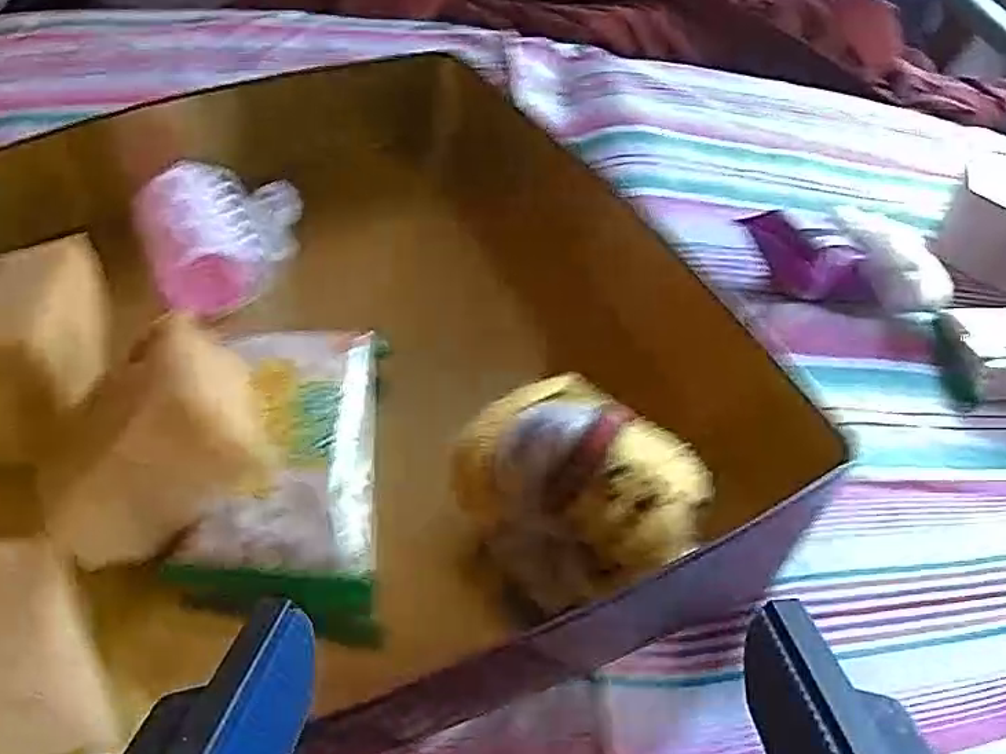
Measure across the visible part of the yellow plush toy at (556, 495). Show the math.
Physical size ≈ 6.2 cm
Edges: (474, 542), (669, 432)
Apparent size = √((669 - 474)² + (542 - 432)²) = 224 px
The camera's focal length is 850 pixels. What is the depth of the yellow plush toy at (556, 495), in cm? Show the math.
Distance from the camera = focal length × physical size / apparent size = 850 × 6.2 / 224 = 23.5 cm
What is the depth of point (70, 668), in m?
0.175
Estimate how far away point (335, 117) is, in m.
0.379
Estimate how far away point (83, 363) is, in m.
0.248
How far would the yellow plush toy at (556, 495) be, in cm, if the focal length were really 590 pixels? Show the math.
Distance from the camera = focal length × physical size / apparent size = 590 × 6.2 / 224 = 16.3 cm
